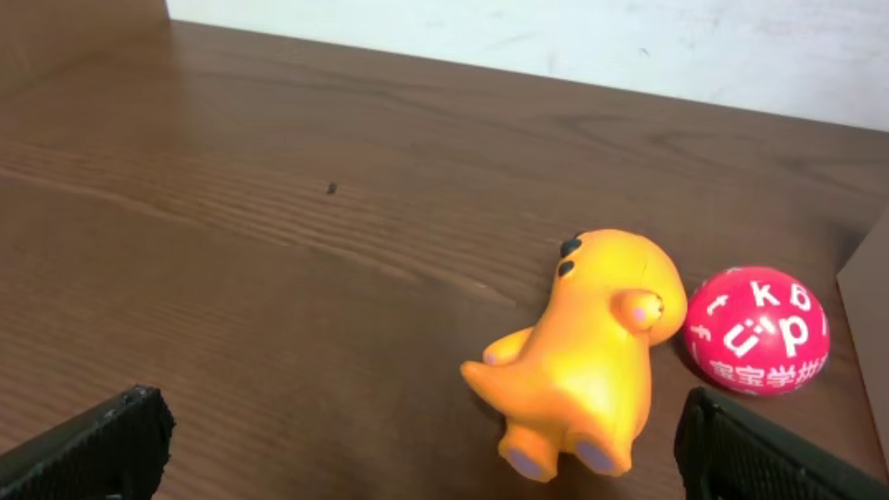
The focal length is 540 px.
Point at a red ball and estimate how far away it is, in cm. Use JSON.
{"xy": [757, 324], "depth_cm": 24.5}
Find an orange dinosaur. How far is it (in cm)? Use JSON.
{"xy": [562, 377], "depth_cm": 21.0}
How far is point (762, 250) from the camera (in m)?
0.373
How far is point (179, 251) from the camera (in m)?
0.349
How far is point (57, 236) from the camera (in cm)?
35.6
